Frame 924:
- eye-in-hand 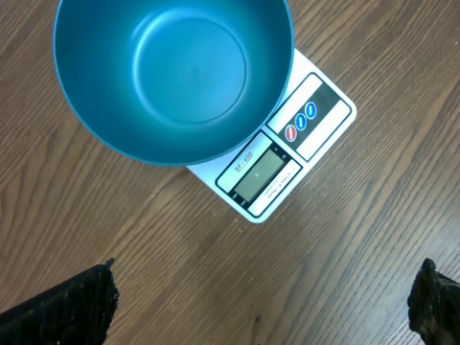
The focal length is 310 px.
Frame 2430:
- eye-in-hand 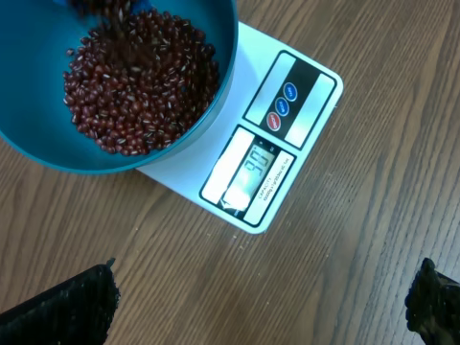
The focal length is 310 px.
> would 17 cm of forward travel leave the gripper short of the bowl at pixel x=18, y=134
no
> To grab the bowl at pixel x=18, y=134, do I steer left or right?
Left, as far as I can tell.
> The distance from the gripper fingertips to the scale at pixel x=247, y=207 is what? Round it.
Approximately 16 cm.
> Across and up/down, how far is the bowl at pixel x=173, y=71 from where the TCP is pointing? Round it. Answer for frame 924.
Approximately 8 cm to the left and 3 cm up.
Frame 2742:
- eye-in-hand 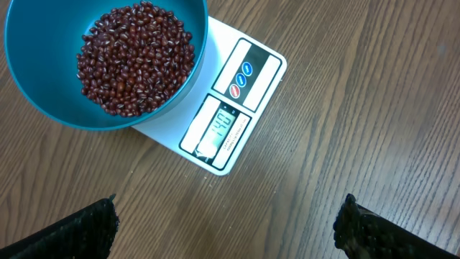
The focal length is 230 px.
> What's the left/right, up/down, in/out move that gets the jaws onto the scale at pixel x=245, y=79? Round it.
I'd say 2 cm to the right, 1 cm up and 18 cm forward.
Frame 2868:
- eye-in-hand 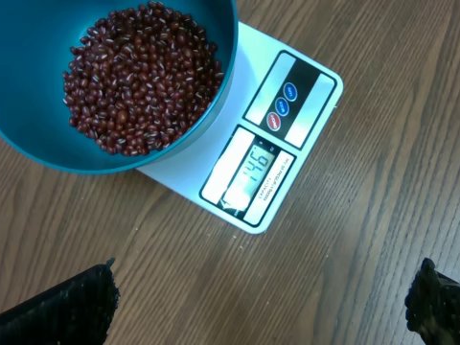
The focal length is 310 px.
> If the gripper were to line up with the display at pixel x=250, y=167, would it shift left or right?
left
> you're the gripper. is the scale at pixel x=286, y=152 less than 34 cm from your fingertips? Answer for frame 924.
yes
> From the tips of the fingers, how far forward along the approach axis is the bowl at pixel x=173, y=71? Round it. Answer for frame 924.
Close to 22 cm.
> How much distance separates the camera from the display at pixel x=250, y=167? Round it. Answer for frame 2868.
The camera is 25 cm from the display at pixel x=250, y=167.
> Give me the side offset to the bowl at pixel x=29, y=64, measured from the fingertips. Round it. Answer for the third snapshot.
17 cm to the left to line up with the bowl at pixel x=29, y=64.
